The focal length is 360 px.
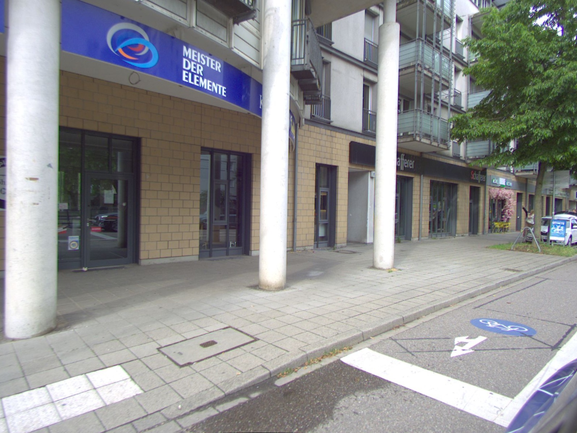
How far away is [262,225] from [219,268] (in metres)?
2.31

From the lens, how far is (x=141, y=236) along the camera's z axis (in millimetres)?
8340

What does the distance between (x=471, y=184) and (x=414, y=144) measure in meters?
8.33

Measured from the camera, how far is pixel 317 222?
13366 millimetres

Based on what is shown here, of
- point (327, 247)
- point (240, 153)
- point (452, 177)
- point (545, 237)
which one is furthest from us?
point (452, 177)

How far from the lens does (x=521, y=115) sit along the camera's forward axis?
1443 cm

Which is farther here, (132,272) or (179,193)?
(179,193)

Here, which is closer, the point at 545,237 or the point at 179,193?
the point at 179,193

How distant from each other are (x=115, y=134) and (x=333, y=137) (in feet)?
25.3

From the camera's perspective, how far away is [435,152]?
19.0 m

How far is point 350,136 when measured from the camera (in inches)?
548

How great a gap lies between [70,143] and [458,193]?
1990 centimetres

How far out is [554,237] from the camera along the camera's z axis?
1654 cm

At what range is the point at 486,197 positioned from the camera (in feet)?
79.2

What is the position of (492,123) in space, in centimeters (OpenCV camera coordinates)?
(826, -363, 1522)

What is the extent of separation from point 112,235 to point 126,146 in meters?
3.13

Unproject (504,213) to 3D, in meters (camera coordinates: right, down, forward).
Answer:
(16.20, -0.22, 28.36)

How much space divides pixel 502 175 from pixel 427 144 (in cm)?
1321

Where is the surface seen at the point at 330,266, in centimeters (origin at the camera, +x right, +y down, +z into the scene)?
(104, 119, 909)

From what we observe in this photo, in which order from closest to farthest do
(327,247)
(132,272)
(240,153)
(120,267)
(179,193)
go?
(132,272) → (120,267) → (179,193) → (240,153) → (327,247)

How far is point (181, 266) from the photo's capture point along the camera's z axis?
840cm

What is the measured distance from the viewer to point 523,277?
920 centimetres

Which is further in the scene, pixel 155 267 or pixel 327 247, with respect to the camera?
pixel 327 247
